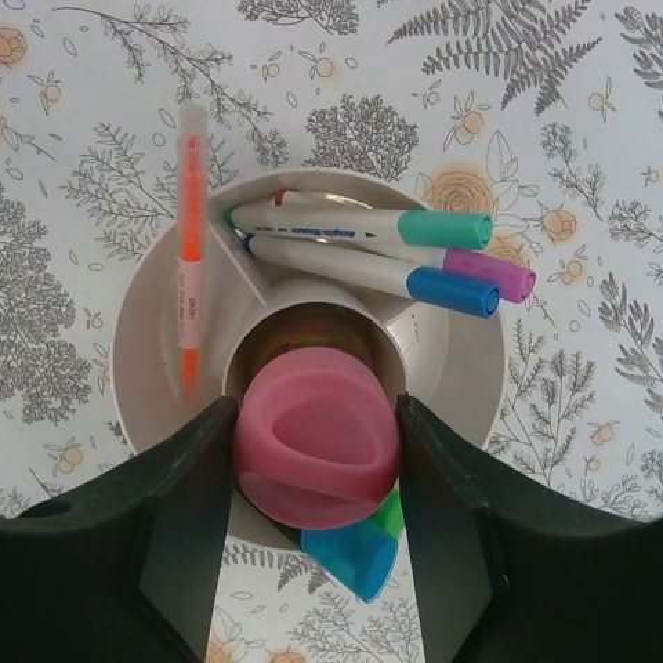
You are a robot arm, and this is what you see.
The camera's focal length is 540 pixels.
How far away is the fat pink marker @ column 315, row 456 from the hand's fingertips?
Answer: about 2.5cm
